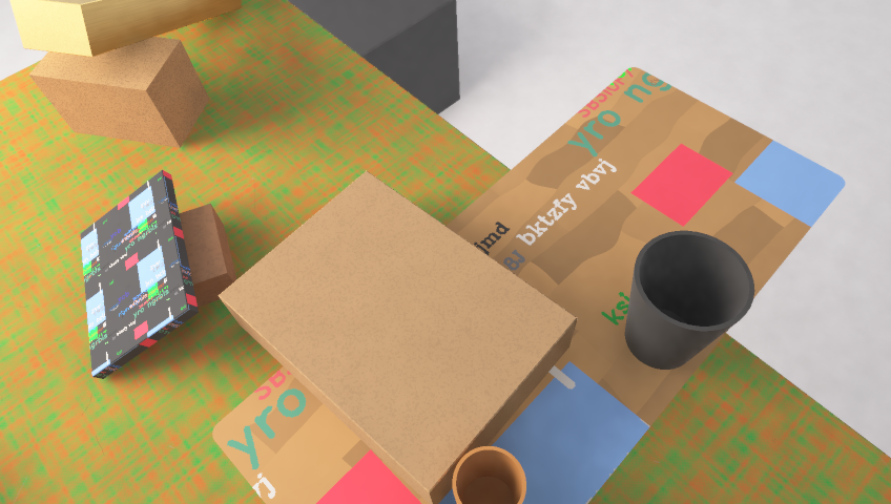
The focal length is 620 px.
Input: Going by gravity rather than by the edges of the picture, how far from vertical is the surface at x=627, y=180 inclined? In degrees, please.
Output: 90 deg
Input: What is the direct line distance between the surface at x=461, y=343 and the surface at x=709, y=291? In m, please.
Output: 0.170 meters
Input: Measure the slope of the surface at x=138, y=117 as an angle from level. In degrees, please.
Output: 90 deg
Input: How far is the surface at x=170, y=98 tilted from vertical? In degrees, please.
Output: 0 deg
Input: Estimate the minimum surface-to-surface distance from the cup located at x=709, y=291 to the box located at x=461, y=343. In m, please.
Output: 0.035 meters
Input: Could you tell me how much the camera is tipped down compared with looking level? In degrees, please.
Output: 57 deg
